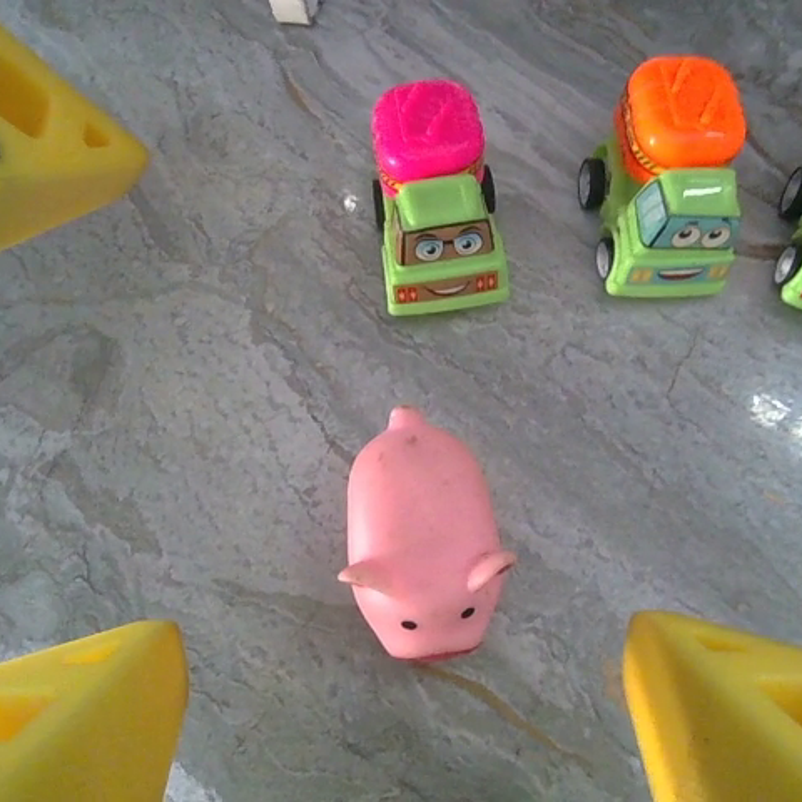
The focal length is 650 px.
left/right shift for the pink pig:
0.004 m right
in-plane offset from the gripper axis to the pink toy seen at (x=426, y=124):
0.006 m right, 0.066 m up
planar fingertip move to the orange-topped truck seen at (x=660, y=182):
0.058 m right, 0.054 m up
